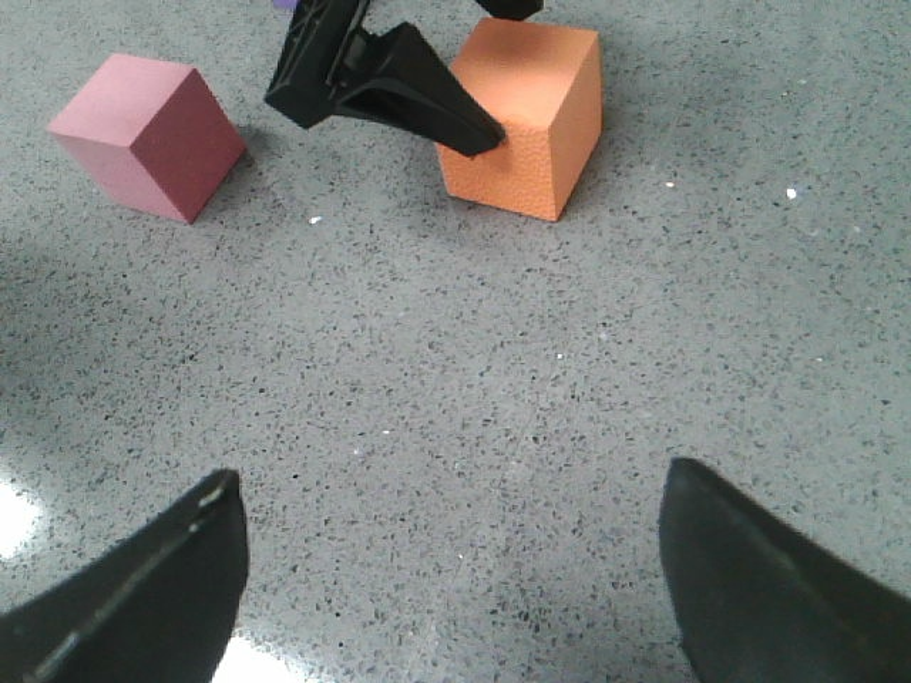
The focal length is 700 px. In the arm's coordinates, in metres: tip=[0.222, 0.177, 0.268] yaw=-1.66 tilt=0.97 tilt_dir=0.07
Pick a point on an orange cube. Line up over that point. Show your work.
Orange cube: pixel (533, 74)
Going straight down, the gripper lands at: (573, 664)
Error right in the picture ≈ 0.014 m, ignoring height (the point only appears left of the landing spot because of the viewpoint)
Error up in the picture ≈ 0.225 m
Picture right, in the arm's axes = (cos(yaw), sin(yaw)) = (cos(-1.66), sin(-1.66)) = (-0.089, -0.996)
Picture up, in the arm's axes = (-sin(yaw), cos(yaw)) = (0.996, -0.089)
Move = error right · picture right + error up · picture up = 0.014 · (-0.089, -0.996) + 0.225 · (0.996, -0.089) = (0.223, -0.034) m
New position = tip + move = (0.222, 0.177) + (0.223, -0.034) = (0.445, 0.143) m
Length of the move = √(0.223² + (-0.034)²) = 0.226 m
Lined up to begin with (within 0.02 m)? 0.226 ≥ 0.02, so no
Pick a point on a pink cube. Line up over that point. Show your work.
Pink cube: pixel (144, 127)
Going straight down, the gripper lands at: (573, 664)
Error right in the picture ≈ -0.175 m
Error up in the picture ≈ 0.235 m
Picture right, in the arm's axes = (cos(yaw), sin(yaw)) = (cos(-1.66), sin(-1.66)) = (-0.089, -0.996)
Picture up, in the arm's axes = (-sin(yaw), cos(yaw)) = (0.996, -0.089)
Move = error right · picture right + error up · picture up = -0.175 · (-0.089, -0.996) + 0.235 · (0.996, -0.089) = (0.250, 0.153) m
New position = tip + move = (0.222, 0.177) + (0.250, 0.153) = (0.472, 0.330) m
Length of the move = √(0.250² + 0.153²) = 0.293 m
Lined up to begin with (within 0.02 m)? 0.293 ≥ 0.02, so no
